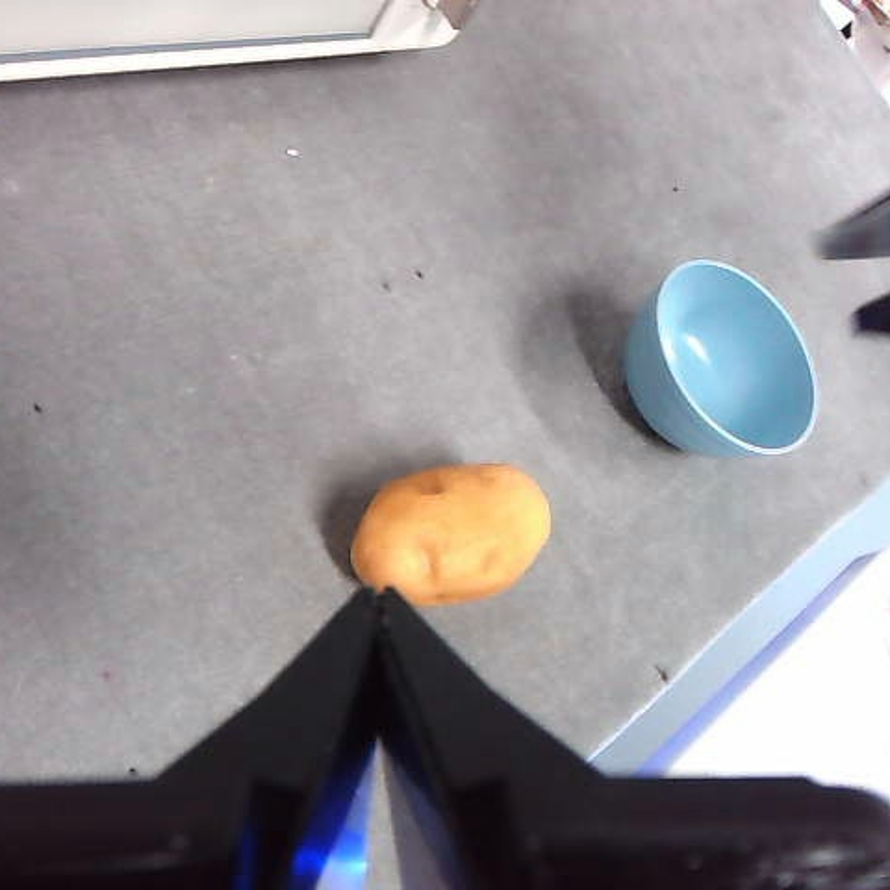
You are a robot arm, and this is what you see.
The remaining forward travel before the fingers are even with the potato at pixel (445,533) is 21 cm.
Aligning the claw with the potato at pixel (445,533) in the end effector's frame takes 3 cm to the right and 8 cm down.
